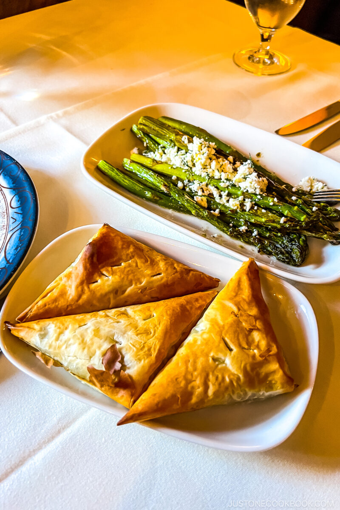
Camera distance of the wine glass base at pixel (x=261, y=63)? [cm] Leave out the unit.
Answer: 53.2
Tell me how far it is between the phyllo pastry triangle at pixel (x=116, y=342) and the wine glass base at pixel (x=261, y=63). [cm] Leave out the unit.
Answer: 36.7
